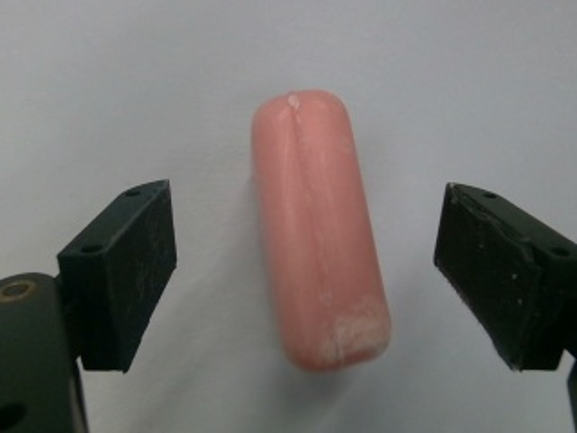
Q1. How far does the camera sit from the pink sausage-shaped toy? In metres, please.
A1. Depth: 0.097 metres.

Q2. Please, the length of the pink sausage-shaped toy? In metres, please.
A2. Approximately 0.075 metres.

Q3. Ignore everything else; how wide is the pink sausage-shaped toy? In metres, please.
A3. I'd say 0.028 metres.

